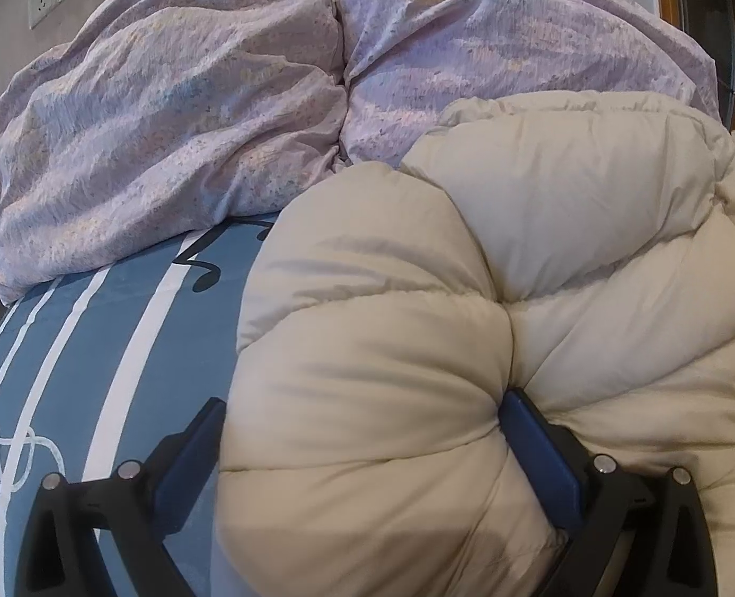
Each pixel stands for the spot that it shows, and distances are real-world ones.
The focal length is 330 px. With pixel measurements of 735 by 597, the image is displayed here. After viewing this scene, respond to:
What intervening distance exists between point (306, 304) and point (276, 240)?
0.03 m

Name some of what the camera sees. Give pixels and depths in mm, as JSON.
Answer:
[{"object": "cream quilted puffer jacket", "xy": [552, 294], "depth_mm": 104}, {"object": "crumpled lilac duvet", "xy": [180, 123], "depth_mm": 238}]

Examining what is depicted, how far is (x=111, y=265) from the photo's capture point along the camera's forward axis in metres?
0.28

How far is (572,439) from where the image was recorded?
74 mm

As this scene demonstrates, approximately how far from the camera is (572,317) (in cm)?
9.4

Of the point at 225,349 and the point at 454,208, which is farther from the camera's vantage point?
the point at 225,349

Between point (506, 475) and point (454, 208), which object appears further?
point (454, 208)

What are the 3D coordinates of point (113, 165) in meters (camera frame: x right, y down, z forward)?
(-0.259, -0.140, 0.237)

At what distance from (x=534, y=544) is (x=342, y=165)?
30.2 centimetres

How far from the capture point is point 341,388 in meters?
0.08

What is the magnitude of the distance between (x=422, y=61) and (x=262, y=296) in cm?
25.4

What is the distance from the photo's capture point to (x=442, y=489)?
0.07 m

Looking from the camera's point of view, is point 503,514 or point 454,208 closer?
point 503,514

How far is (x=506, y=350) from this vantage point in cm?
9.9

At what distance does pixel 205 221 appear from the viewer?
0.29 metres

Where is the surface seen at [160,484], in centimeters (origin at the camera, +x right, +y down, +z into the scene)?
(-5.1, 4.5, 5.9)

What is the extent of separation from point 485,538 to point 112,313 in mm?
302

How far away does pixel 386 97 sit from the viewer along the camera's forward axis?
0.826 ft
